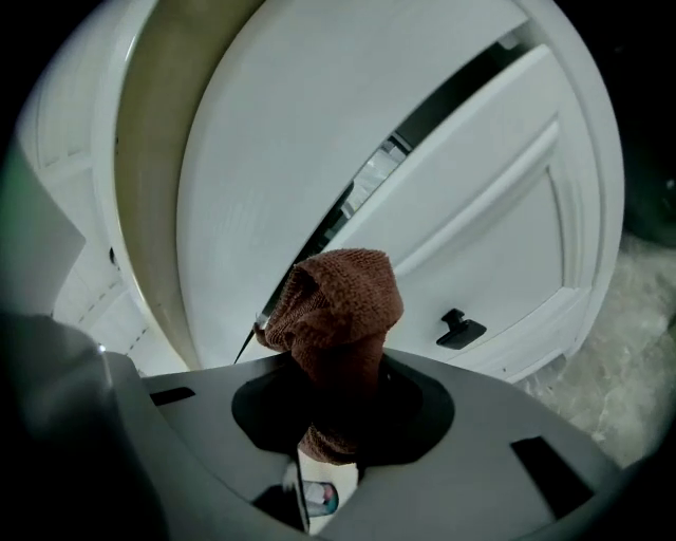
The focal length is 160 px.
> Could you tell me how far apart the small black handle at pixel [459, 329] and the spot at pixel [461, 254] really are? A rough figure will do.
Around 2in.
> The spot at pixel [354, 197] closer than 1in to the lens?
No.
> depth from camera for the spot at pixel [278, 357]
A rough figure will do.
Around 3in.
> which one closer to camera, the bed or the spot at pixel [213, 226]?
No bed visible.
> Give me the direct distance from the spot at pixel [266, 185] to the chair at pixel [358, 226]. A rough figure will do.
Not in the image.
